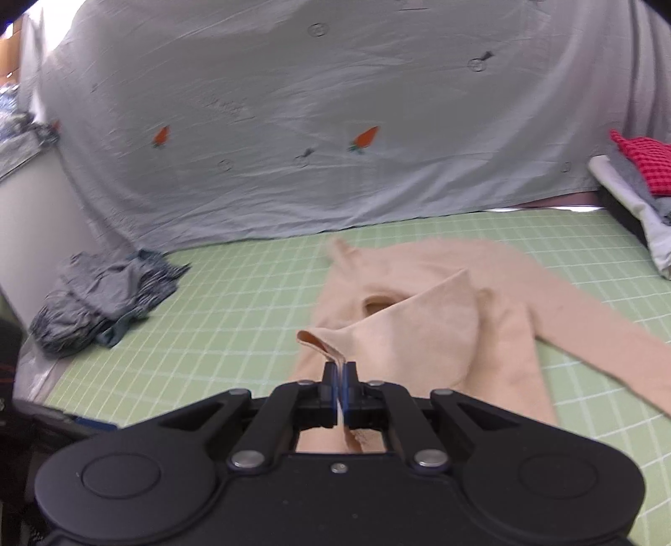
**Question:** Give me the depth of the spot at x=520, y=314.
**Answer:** 315 mm

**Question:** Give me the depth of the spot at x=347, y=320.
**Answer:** 372 mm

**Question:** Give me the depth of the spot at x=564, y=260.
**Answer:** 409 mm

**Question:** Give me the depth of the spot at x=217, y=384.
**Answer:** 357 mm

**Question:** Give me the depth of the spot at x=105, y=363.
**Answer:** 432 mm

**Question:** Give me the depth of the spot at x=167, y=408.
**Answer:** 335 mm

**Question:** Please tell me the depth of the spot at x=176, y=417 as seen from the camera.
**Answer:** 70 mm

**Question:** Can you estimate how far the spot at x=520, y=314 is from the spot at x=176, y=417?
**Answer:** 347 mm

